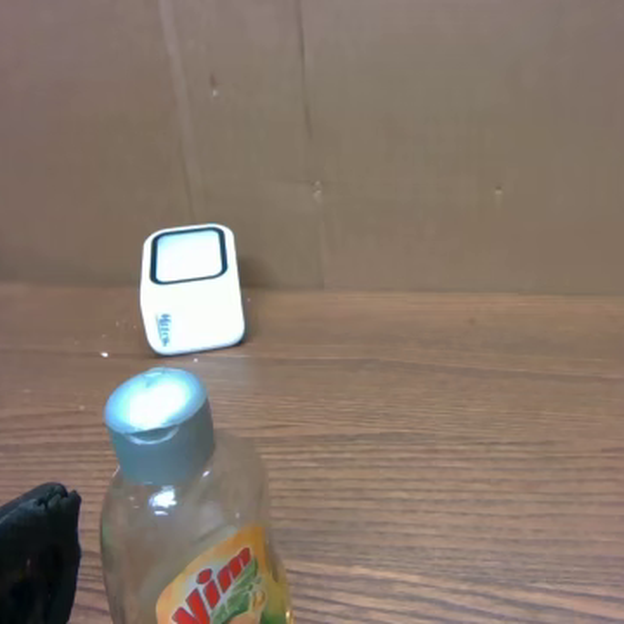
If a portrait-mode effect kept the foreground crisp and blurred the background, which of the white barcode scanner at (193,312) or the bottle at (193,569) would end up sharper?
the bottle
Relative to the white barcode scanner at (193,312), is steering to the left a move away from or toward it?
toward
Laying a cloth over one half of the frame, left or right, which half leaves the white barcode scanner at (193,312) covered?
left
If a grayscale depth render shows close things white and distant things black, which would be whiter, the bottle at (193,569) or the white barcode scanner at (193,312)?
the bottle
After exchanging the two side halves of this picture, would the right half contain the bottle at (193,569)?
yes
